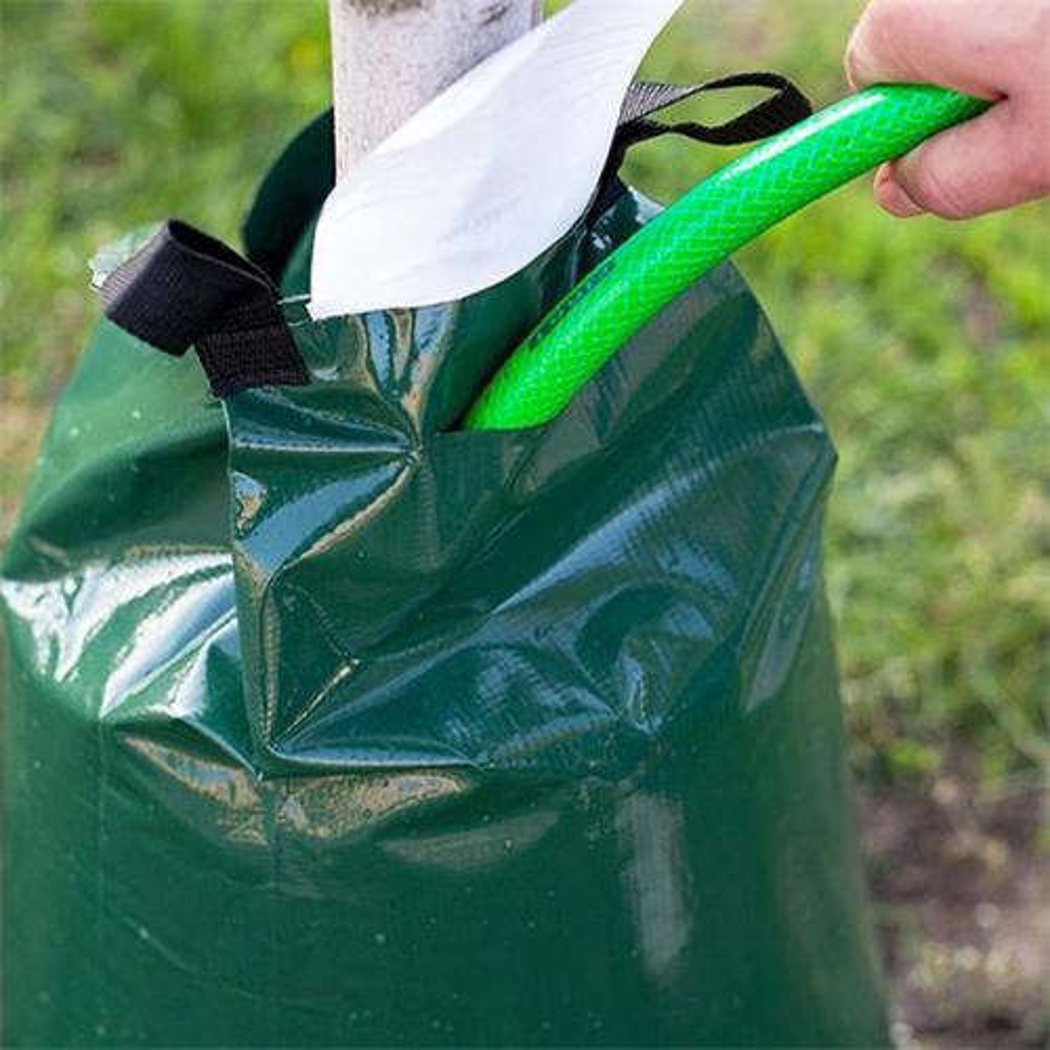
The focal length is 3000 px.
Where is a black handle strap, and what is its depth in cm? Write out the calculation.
Location: (696, 131)
Opposite edges: (614, 141), (801, 93)
Size in pixels = √((801 - 614)² + (141 - 93)²) = 193 px
Real size ≈ 8.5 cm
Depth = focal length × real size / size in pixels = 3000 × 8.5 / 193 = 132.1 cm
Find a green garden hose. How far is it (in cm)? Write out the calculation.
Location: (706, 240)
Opposite edges: (467, 416), (941, 89)
Size in pixels = √((941 - 467)² + (416 - 89)²) = 576 px
Real size ≈ 24.3 cm
Depth = focal length × real size / size in pixels = 3000 × 24.3 / 576 = 126.6 cm
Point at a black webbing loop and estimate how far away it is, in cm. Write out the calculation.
Location: (204, 309)
Opposite edges: (129, 259), (307, 379)
Size in pixels = √((307 - 129)² + (379 - 259)²) = 215 px
Real size ≈ 9.0 cm
Depth = focal length × real size / size in pixels = 3000 × 9.0 / 215 = 125.6 cm
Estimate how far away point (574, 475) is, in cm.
134.0
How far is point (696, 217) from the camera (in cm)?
125.9
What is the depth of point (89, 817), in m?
1.394
